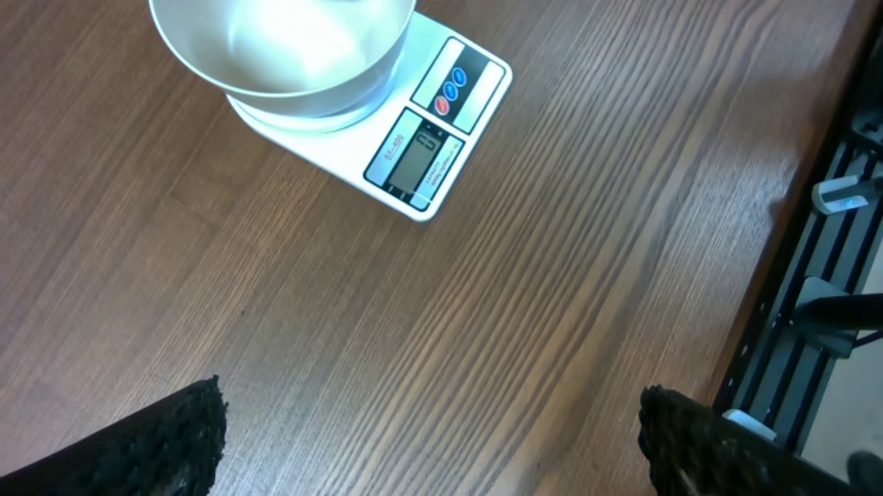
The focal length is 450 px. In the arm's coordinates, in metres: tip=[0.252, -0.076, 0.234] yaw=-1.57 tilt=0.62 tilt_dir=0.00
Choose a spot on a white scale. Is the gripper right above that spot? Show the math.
White scale: at (413, 145)
Spot straight below the gripper: (438, 348)
Error right in the image: about -0.022 m
Error up in the image: about 0.154 m
Image right, in the arm's axes = (cos(yaw), sin(yaw)) = (cos(-1.57), sin(-1.57)) = (0.001, -1.000)
Image up, in the arm's axes = (-sin(yaw), cos(yaw)) = (1.000, 0.001)
Move = error right * image right + error up * image up = -0.022 * (0.001, -1.000) + 0.154 * (1.000, 0.001) = (0.154, 0.022) m
Goal = tip + move = (0.252, -0.076) + (0.154, 0.022) = (0.406, -0.054) m
Length of the move = sqrt(0.154^2 + 0.022^2) = 0.156 m
Lined up (within 0.02 m)? 0.156 >= 0.02, so no
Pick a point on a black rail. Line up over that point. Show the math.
Black rail: at (828, 276)
Spot straight below the gripper: (438, 348)
Error right in the image: about 0.306 m
Error up in the image: about 0.058 m
Image right, in the arm's axes = (cos(yaw), sin(yaw)) = (cos(-1.57), sin(-1.57)) = (0.001, -1.000)
Image up, in the arm's axes = (-sin(yaw), cos(yaw)) = (1.000, 0.001)
Move = error right * image right + error up * image up = 0.306 * (0.001, -1.000) + 0.058 * (1.000, 0.001) = (0.058, -0.306) m
Goal = tip + move = (0.252, -0.076) + (0.058, -0.306) = (0.310, -0.382) m
Length of the move = sqrt(0.058^2 + (-0.306)^2) = 0.311 m
Lined up already (within 0.02 m)? 0.311 >= 0.02, so no
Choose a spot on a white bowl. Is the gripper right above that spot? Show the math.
White bowl: at (283, 50)
Spot straight below the gripper: (438, 348)
Error right in the image: about -0.120 m
Error up in the image: about 0.220 m
Image right, in the arm's axes = (cos(yaw), sin(yaw)) = (cos(-1.57), sin(-1.57)) = (0.001, -1.000)
Image up, in the arm's axes = (-sin(yaw), cos(yaw)) = (1.000, 0.001)
Move = error right * image right + error up * image up = -0.120 * (0.001, -1.000) + 0.220 * (1.000, 0.001) = (0.220, 0.120) m
Goal = tip + move = (0.252, -0.076) + (0.220, 0.120) = (0.472, 0.044) m
Length of the move = sqrt(0.220^2 + 0.120^2) = 0.251 m
Lined up (within 0.02 m)? 0.251 >= 0.02, so no
